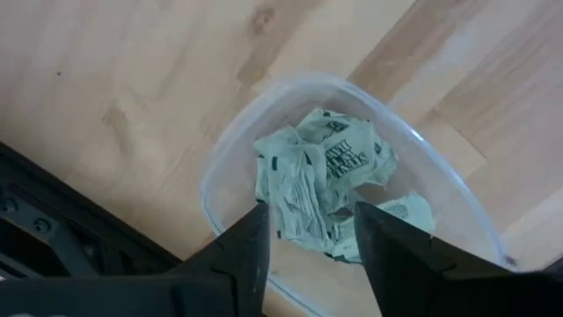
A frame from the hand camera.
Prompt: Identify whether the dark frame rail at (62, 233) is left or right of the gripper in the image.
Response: left

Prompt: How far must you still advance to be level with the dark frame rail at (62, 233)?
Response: 1.7 in

